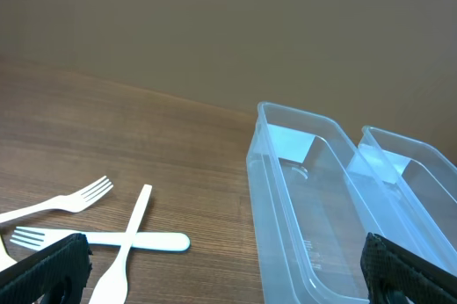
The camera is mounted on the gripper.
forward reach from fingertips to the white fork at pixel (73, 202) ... 17 cm
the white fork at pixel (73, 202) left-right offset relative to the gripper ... Left: 16 cm
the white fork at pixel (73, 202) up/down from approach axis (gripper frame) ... Down: 11 cm
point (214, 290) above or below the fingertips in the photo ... Below
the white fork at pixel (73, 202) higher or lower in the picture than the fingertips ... Higher
